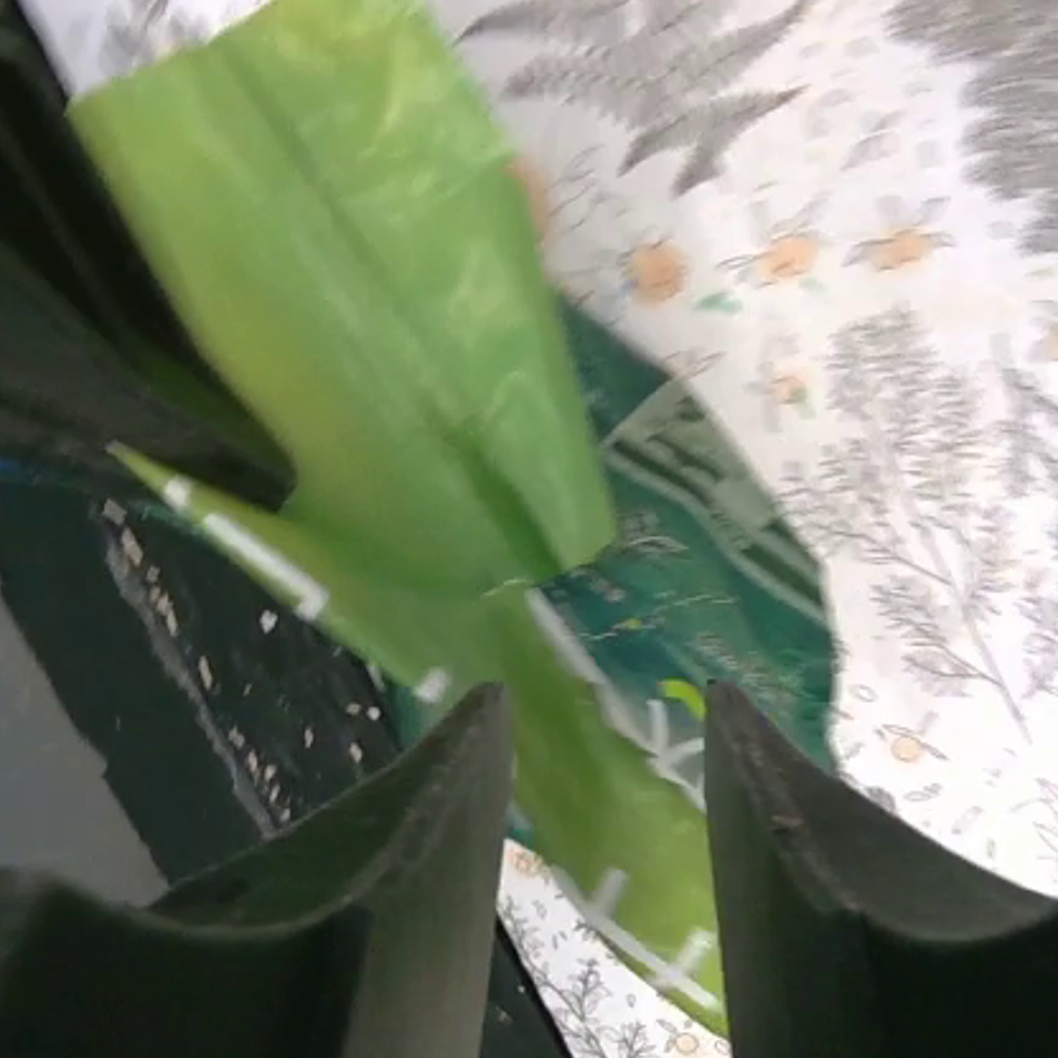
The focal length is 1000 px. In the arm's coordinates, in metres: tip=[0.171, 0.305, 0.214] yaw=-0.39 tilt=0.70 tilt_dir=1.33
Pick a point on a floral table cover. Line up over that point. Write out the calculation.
Floral table cover: at (1031, 253)
Where the gripper would land: (655, 598)
Error right in the picture ≈ 0.107 m
Error up in the picture ≈ 0.088 m
Picture right, in the arm's axes = (cos(yaw), sin(yaw)) = (cos(-0.39), sin(-0.39)) = (0.925, -0.380)
Picture up, in the arm's axes = (-sin(yaw), cos(yaw)) = (0.380, 0.925)
Move = error right · picture right + error up · picture up = 0.107 · (0.925, -0.380) + 0.088 · (0.380, 0.925) = (0.132, 0.041) m
Goal = tip + move = (0.171, 0.305) + (0.132, 0.041) = (0.303, 0.346) m
Length of the move = √(0.132² + 0.041²) = 0.138 m
Lined up before moving (within 0.02 m)? 0.138 ≥ 0.02, so no
